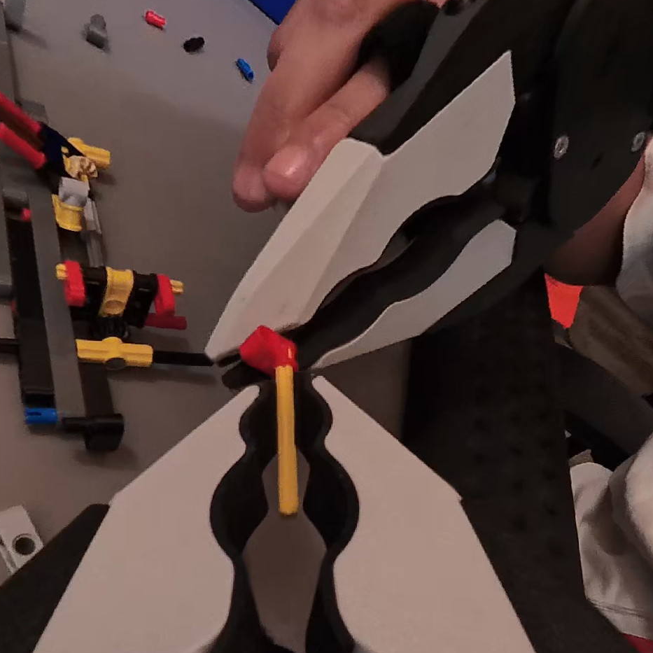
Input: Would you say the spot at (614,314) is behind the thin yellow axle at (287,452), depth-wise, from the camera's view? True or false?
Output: True
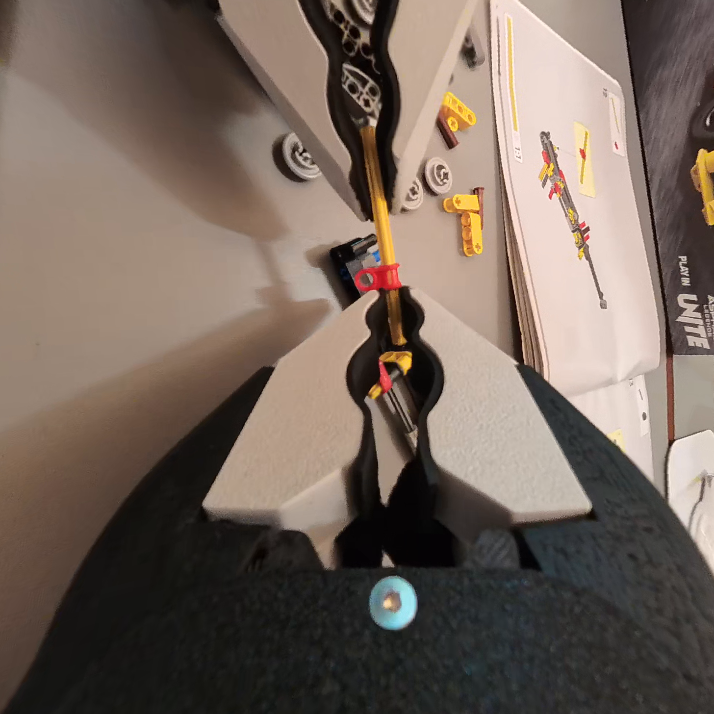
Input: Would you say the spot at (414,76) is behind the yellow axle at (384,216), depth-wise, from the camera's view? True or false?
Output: False
